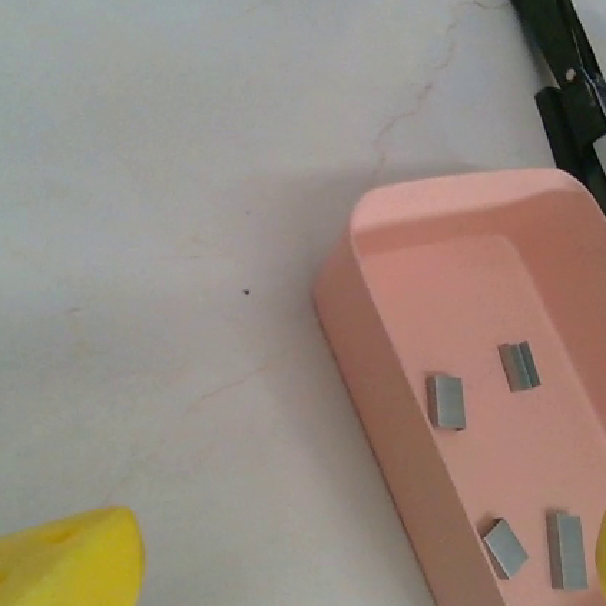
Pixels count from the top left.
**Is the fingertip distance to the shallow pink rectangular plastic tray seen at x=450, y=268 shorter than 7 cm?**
No.

